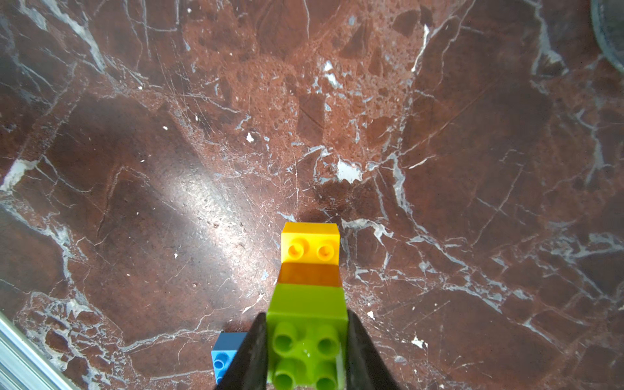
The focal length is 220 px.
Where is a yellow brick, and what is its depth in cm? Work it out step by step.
Pixel: (310, 241)
Edge pixels: (281, 241), (339, 244)
Apparent size = sqrt((339 - 281)^2 + (244 - 241)^2) = 58 px
True size: about 3.2 cm
Distance = focal length * true size / apparent size = 220 * 3.2 / 58 = 12.1 cm
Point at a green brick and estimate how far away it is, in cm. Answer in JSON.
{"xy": [306, 313], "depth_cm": 8.6}
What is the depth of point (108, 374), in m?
0.22
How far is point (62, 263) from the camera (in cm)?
19.4
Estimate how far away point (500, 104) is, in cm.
15.4
